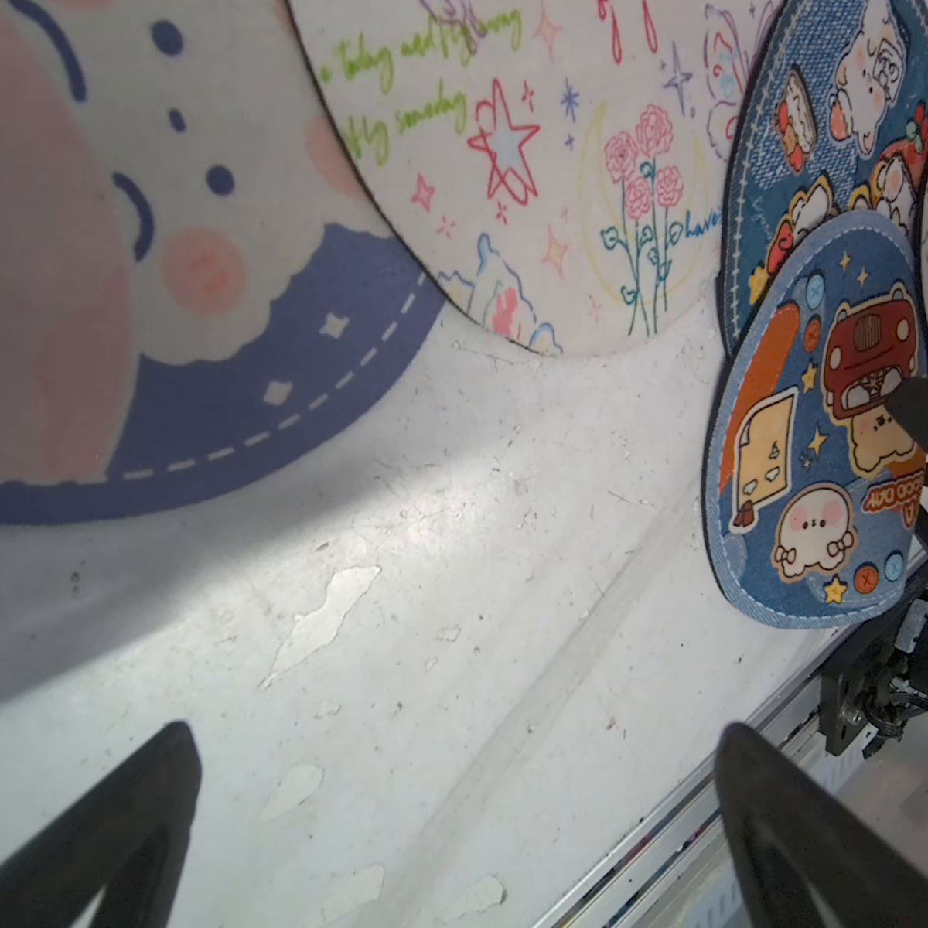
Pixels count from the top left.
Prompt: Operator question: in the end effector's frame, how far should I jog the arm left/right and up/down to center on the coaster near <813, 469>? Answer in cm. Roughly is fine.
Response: It's 16 cm right and 3 cm down in the gripper's frame.

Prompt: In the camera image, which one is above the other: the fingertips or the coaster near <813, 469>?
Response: The coaster near <813, 469> appears above the fingertips in the camera image.

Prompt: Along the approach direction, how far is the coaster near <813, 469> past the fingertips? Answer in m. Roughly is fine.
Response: 0.16 m forward.

